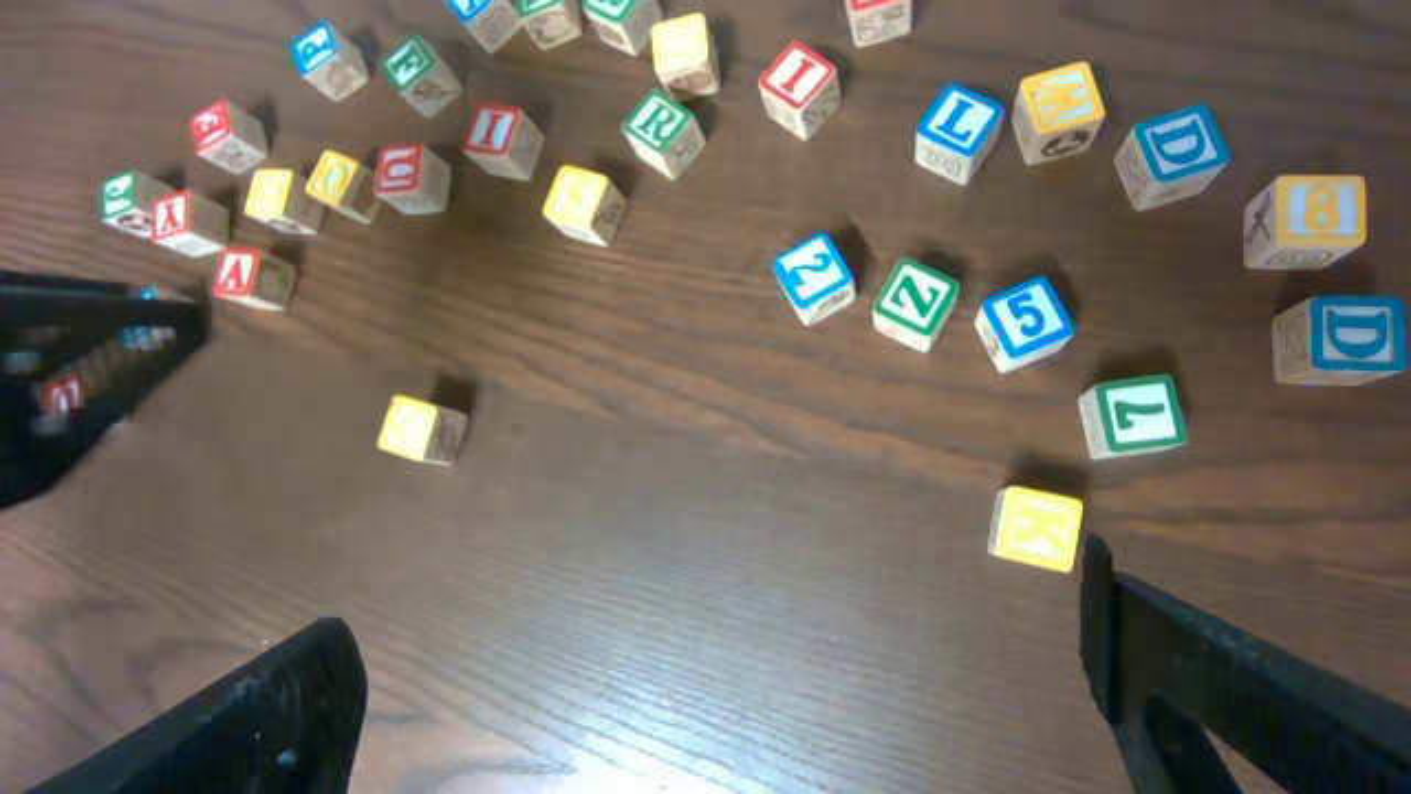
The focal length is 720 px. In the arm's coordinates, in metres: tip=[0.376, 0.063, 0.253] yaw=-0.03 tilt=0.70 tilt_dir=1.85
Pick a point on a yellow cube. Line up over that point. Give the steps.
Yellow cube: at (1037, 526)
Where the gripper would land: (833, 589)
Error right in the image ~ 0.087 m
Error up in the image ~ 0.028 m
Image right, in the arm's axes = (cos(yaw), sin(yaw)) = (cos(-0.03), sin(-0.03)) = (1.000, -0.030)
Image up, in the arm's axes = (-sin(yaw), cos(yaw)) = (0.030, 1.000)
Move = error right * image right + error up * image up = 0.087 * (1.000, -0.030) + 0.028 * (0.030, 1.000) = (0.088, 0.025) m
New position = tip + move = (0.376, 0.063) + (0.088, 0.025) = (0.464, 0.088) m
Distance to move = sqrt(0.088**2 + 0.025**2) = 0.091 m
Lined up already (within 0.02 m)? 0.091 >= 0.02, so no
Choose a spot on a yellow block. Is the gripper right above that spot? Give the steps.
Yellow block: at (1061, 95)
Where the gripper would land: (833, 589)
Error right in the image ~ 0.113 m
Error up in the image ~ 0.222 m
Image right, in the arm's axes = (cos(yaw), sin(yaw)) = (cos(-0.03), sin(-0.03)) = (1.000, -0.030)
Image up, in the arm's axes = (-sin(yaw), cos(yaw)) = (0.030, 1.000)
Move = error right * image right + error up * image up = 0.113 * (1.000, -0.030) + 0.222 * (0.030, 1.000) = (0.120, 0.219) m
New position = tip + move = (0.376, 0.063) + (0.120, 0.219) = (0.496, 0.282) m
Distance to move = sqrt(0.120**2 + 0.219**2) = 0.250 m
Lined up (within 0.02 m)? 0.250 >= 0.02, so no
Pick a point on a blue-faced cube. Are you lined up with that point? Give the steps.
Blue-faced cube: at (1026, 329)
Where the gripper would land: (833, 589)
Error right in the image ~ 0.089 m
Error up in the image ~ 0.113 m
Image right, in the arm's axes = (cos(yaw), sin(yaw)) = (cos(-0.03), sin(-0.03)) = (1.000, -0.030)
Image up, in the arm's axes = (-sin(yaw), cos(yaw)) = (0.030, 1.000)
Move = error right * image right + error up * image up = 0.089 * (1.000, -0.030) + 0.113 * (0.030, 1.000) = (0.092, 0.110) m
New position = tip + move = (0.376, 0.063) + (0.092, 0.110) = (0.468, 0.173) m
Distance to move = sqrt(0.092**2 + 0.110**2) = 0.143 m
Lined up (within 0.02 m)? 0.143 >= 0.02, so no
